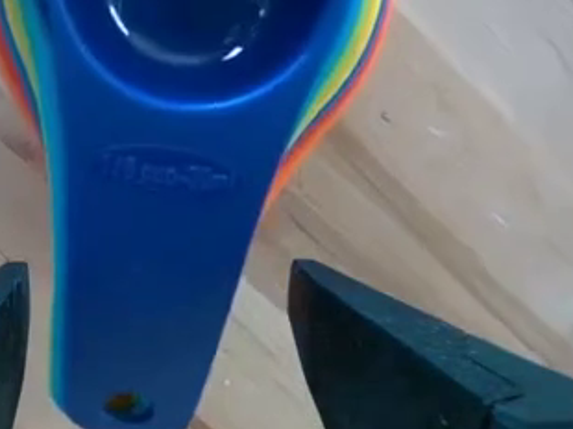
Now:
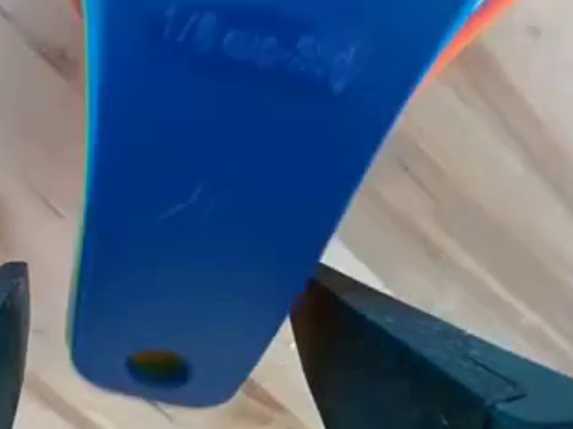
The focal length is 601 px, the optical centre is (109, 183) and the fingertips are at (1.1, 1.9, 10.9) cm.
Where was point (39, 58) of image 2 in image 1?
[8, 149]
